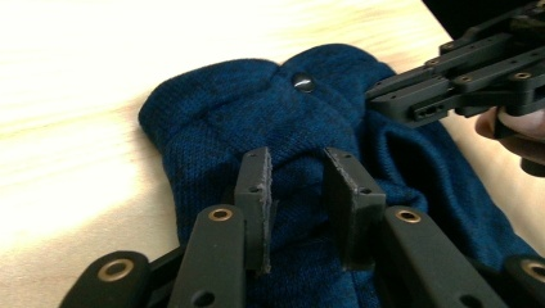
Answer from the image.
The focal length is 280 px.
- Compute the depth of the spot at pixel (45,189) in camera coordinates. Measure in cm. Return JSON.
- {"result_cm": 8.9}
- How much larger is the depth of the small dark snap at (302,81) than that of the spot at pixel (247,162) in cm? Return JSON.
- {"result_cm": 4.7}
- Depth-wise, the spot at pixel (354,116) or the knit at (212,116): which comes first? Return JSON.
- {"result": "knit at (212,116)"}
